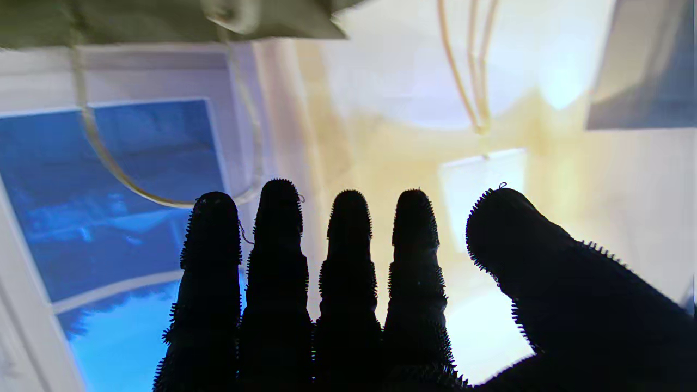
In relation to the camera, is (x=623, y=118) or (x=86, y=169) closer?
(x=86, y=169)

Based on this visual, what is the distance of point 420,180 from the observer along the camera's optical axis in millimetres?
516

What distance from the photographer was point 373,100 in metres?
0.46

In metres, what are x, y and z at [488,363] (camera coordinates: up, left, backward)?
(-0.389, -0.343, -0.703)

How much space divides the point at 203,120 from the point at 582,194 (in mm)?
808

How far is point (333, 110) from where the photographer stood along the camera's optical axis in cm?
43.1

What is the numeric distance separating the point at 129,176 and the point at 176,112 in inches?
3.50

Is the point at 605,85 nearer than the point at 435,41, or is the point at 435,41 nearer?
the point at 435,41

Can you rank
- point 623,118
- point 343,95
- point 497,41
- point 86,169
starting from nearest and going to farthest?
1. point 86,169
2. point 343,95
3. point 497,41
4. point 623,118

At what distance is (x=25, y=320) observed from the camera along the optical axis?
1.010 feet

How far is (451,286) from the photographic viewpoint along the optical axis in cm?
60.8

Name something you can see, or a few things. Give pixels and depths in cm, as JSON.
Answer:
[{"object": "bag handle", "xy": [112, 165], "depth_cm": 32.4}]

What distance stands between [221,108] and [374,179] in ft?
0.79

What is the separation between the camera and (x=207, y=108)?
354mm

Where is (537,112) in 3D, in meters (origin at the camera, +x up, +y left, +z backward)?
(0.177, -0.395, -0.604)

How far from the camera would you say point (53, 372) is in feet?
1.07

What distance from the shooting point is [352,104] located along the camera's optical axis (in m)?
0.45

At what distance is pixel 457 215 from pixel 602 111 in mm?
424
